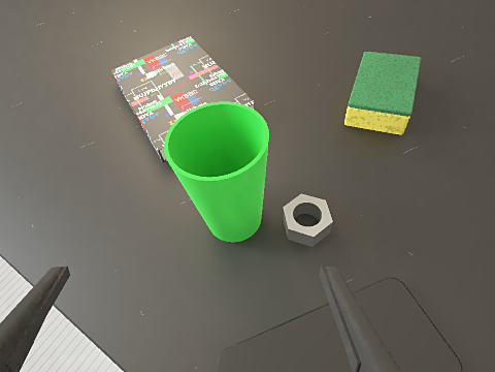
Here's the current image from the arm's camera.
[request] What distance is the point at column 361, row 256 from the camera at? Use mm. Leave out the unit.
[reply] 297
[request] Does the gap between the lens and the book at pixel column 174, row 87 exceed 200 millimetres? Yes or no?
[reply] yes
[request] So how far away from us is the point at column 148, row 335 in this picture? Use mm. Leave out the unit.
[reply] 272
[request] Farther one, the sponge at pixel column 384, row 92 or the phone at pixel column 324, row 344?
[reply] sponge
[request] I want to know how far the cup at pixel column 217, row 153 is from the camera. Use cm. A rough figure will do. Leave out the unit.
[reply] 29
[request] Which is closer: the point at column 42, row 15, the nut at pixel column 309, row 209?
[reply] nut at pixel column 309, row 209
